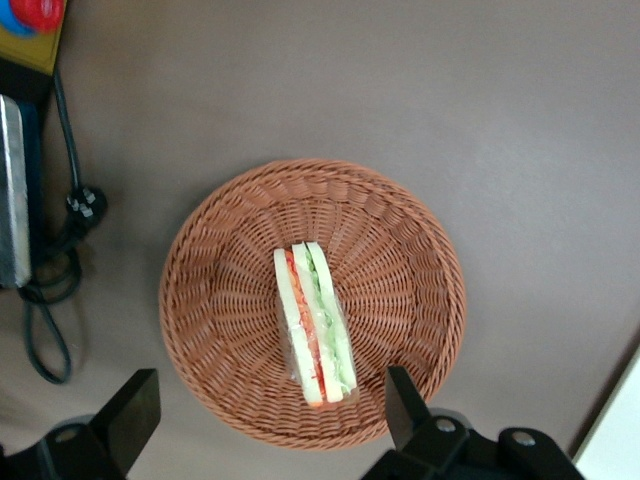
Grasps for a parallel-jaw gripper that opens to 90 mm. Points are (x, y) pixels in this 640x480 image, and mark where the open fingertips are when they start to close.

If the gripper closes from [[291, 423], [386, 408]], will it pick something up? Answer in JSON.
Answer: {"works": false, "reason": "misses"}

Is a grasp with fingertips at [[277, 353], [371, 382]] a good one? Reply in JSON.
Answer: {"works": true}

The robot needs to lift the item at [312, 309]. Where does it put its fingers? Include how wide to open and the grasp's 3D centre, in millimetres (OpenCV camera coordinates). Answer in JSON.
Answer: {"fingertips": [[285, 384], [368, 349]], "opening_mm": 78, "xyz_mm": [3, 104, 329]}

